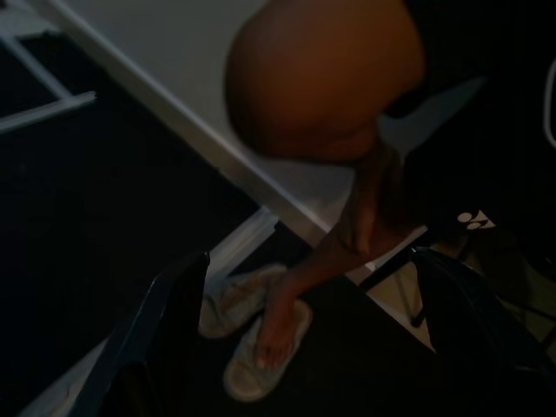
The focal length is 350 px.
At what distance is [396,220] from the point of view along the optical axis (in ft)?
2.130

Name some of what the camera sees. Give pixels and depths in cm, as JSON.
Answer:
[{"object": "slipper", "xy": [247, 383], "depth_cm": 76.6}]

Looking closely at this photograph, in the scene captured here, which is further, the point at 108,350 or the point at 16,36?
the point at 16,36

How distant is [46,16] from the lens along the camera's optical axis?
48.25 inches

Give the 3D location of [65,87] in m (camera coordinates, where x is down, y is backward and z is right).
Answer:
(-0.365, -1.092, -0.665)

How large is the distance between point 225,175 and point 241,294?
406 millimetres

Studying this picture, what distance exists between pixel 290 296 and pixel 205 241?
278mm

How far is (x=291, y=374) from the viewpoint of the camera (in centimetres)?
83.4

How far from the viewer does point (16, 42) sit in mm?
1125

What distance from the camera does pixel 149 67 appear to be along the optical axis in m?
1.079

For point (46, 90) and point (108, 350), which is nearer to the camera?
point (108, 350)

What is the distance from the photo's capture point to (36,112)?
3.276 ft

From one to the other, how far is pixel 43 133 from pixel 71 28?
456 millimetres

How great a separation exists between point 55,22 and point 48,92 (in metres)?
0.347

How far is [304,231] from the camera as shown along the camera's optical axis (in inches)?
41.61

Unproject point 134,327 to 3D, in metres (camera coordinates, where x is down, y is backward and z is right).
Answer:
(0.025, -0.071, -0.029)

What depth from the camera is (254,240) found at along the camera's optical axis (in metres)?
1.016
